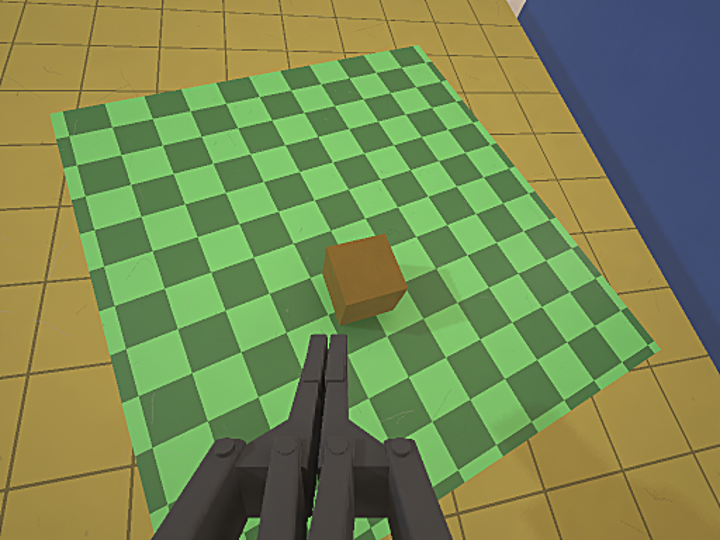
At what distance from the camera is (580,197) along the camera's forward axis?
1.010 feet

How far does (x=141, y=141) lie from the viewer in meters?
0.265

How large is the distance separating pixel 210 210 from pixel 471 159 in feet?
0.689

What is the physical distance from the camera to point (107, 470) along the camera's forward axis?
0.179m

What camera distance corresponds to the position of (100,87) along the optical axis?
281 mm

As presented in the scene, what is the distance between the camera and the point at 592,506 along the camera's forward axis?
0.205 m

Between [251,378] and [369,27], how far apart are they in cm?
35.0

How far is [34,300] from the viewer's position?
208 mm

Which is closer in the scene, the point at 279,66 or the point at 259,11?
the point at 279,66

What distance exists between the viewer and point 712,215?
481 millimetres

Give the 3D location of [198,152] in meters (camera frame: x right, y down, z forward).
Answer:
(-0.118, -0.086, 0.269)

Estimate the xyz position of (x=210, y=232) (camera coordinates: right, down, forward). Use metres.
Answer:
(-0.099, -0.025, 0.242)

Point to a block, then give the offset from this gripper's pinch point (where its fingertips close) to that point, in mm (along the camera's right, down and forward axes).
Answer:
(363, 279), offset (13, -28, 67)

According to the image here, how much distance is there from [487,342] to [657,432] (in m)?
0.117

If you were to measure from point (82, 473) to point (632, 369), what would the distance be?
12.78 inches

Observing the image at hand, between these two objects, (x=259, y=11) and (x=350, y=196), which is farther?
(x=259, y=11)

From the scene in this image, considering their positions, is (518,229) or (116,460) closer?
(116,460)

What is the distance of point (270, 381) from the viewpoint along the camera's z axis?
207mm
